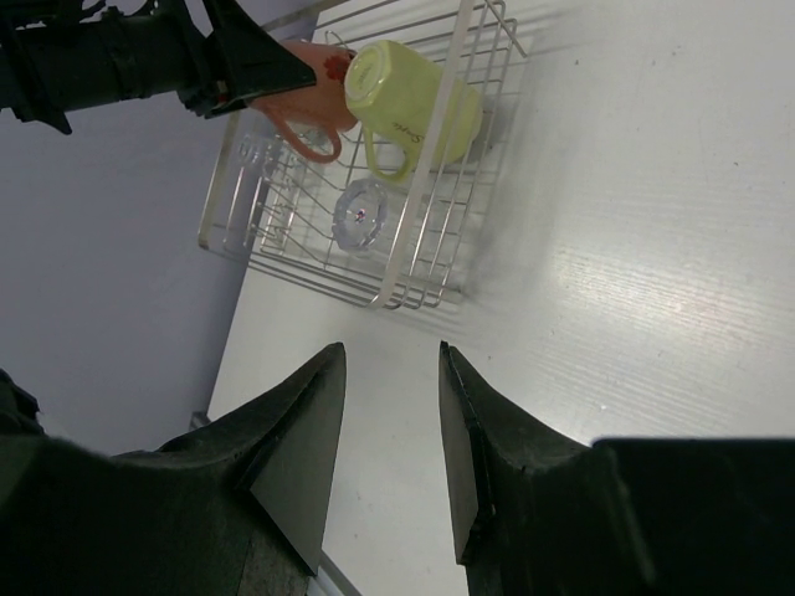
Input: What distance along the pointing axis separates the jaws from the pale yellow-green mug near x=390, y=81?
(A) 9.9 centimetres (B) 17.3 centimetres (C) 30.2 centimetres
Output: (C)
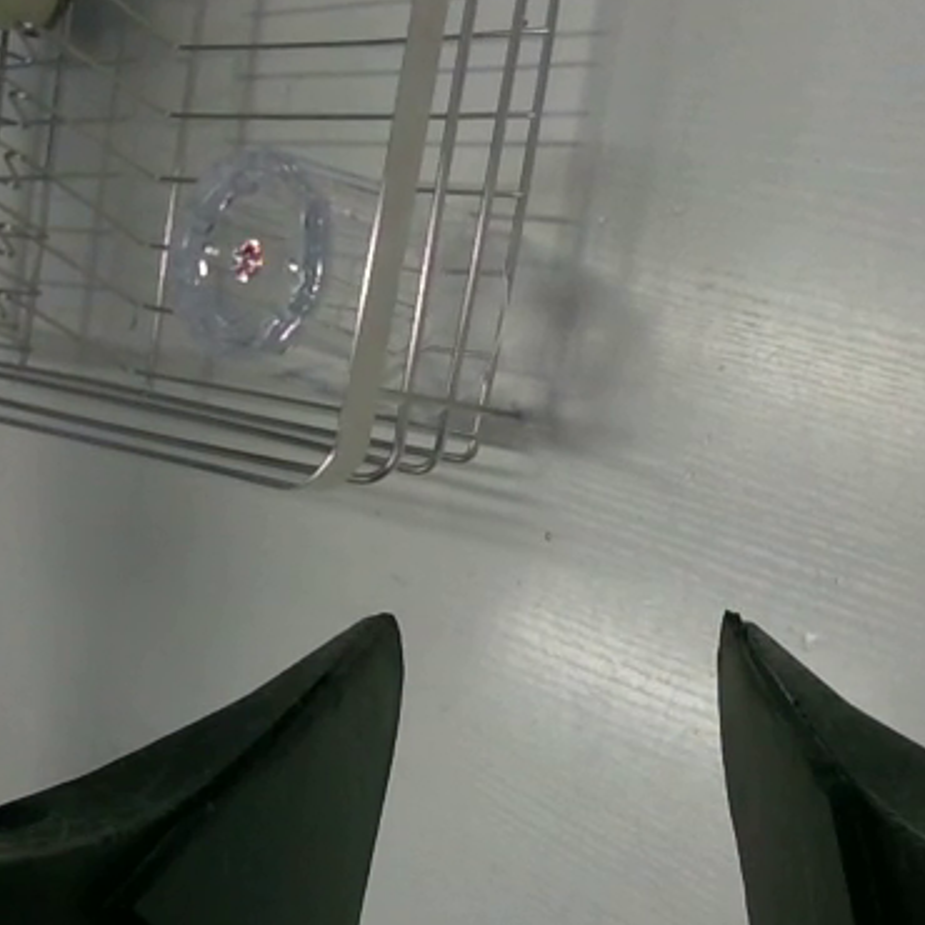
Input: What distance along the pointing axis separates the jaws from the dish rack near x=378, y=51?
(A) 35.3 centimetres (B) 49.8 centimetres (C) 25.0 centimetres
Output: (A)
